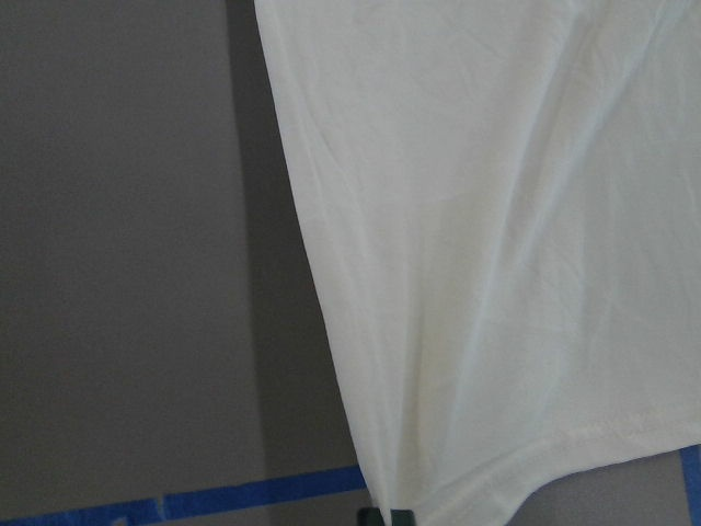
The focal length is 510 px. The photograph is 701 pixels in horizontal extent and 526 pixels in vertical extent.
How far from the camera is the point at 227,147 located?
0.230 m

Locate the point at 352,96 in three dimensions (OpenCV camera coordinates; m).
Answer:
(0.000, -0.081, 0.244)

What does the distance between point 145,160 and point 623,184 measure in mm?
235

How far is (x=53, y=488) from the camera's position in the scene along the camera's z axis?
0.689ft

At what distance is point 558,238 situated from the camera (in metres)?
0.253

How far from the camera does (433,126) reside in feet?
0.819

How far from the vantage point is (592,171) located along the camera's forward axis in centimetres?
25.8

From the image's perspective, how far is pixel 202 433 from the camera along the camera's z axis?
21.8 cm

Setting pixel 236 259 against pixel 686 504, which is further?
pixel 686 504

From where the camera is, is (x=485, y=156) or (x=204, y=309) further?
(x=485, y=156)

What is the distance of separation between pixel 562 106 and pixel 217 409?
8.58 inches

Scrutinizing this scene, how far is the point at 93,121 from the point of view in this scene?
0.742 ft

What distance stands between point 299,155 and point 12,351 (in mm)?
148

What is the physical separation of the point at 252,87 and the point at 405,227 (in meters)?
0.096

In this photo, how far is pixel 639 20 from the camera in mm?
260

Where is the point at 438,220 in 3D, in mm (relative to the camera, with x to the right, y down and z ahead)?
(41, -21, 241)

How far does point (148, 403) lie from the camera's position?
0.713 feet

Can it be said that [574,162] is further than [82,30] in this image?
Yes

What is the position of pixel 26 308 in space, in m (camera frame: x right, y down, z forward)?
(-0.138, 0.018, 0.216)

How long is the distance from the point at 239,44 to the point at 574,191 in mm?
177

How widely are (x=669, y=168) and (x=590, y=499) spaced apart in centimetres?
17.3
